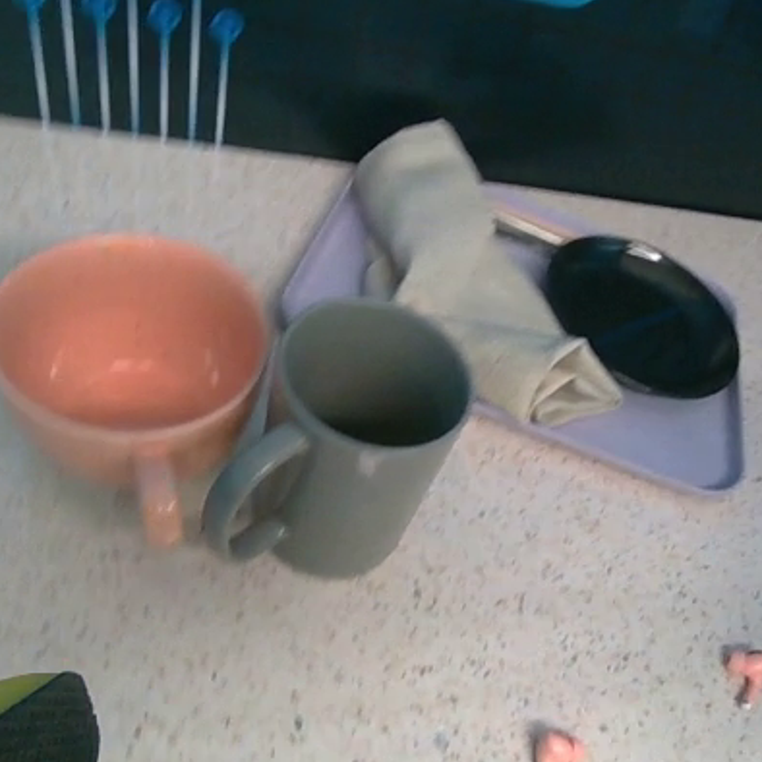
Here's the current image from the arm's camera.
> For a robot that picked up the pink cup at column 124, row 339, which way would it carry it to reach the lavender tray at column 674, row 441, left or right in the frame?
A: left
B: right
B
> relative to the pink cup at column 124, row 339, is the grey mug at column 370, row 403 left or right in the picture?
A: right
B: left
A
> Is the grey mug at column 370, row 403 skinnier than 7 inches?
A: No
B: Yes
B
> Given a maximum jaw aperture of 8 inches, is the pink cup at column 124, row 339 too wide to be grasped between the jaws?
A: No
B: Yes
A
